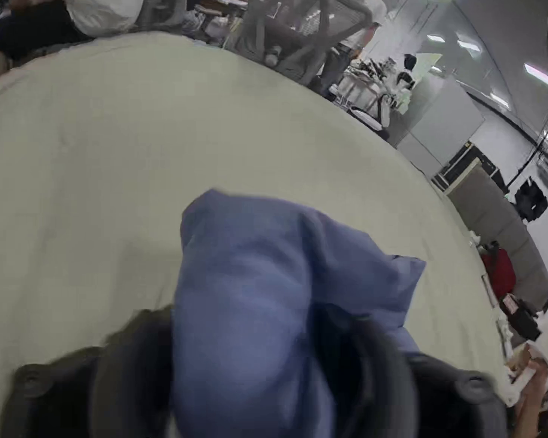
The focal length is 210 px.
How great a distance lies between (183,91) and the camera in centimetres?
28.1

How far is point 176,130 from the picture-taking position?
0.209m

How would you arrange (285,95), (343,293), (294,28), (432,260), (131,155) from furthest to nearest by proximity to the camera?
(294,28)
(285,95)
(432,260)
(131,155)
(343,293)

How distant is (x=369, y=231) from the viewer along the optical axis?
0.274 metres

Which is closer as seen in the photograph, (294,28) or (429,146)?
(294,28)

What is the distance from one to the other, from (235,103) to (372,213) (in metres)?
0.295

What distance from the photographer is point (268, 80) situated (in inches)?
22.52

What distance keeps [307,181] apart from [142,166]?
0.195 m

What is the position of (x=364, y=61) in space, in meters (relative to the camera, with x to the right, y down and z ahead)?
(1.359, -2.228, 2.340)

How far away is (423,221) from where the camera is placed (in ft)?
1.527

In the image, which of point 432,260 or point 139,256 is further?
point 432,260

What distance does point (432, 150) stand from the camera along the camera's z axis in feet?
8.883

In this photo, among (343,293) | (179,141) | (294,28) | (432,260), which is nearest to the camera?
(343,293)

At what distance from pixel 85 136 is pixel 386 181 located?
1.867ft

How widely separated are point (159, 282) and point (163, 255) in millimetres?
19

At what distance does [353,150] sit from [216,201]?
1.592 feet

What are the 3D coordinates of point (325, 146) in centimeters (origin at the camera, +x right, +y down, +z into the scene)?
(10.5, -14.4, 40.2)

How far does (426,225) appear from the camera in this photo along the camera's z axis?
0.460 metres

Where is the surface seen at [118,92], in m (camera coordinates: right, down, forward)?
(-0.209, -0.175, 0.205)

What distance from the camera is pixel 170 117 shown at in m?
0.218

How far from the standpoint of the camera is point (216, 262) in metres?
0.083

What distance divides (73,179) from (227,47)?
1.042 m

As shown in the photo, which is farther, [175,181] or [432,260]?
[432,260]
